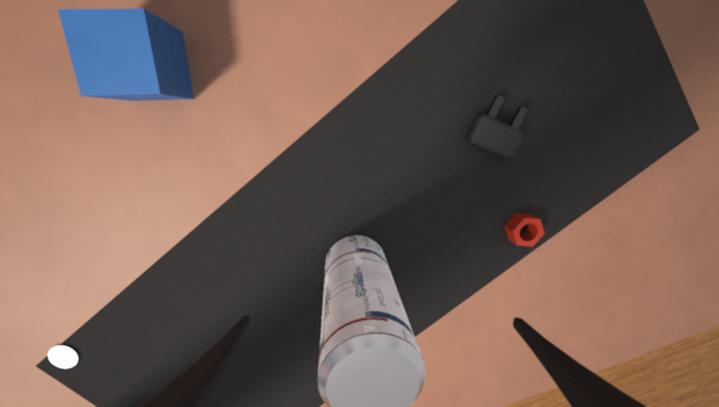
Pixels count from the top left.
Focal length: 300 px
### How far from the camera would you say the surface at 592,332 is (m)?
0.315 metres

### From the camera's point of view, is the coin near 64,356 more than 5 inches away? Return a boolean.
true

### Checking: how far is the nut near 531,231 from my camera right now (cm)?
27.2 centimetres

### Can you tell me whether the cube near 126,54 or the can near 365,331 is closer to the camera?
the can

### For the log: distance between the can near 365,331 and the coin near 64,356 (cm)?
31.0 centimetres

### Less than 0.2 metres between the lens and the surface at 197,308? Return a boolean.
false

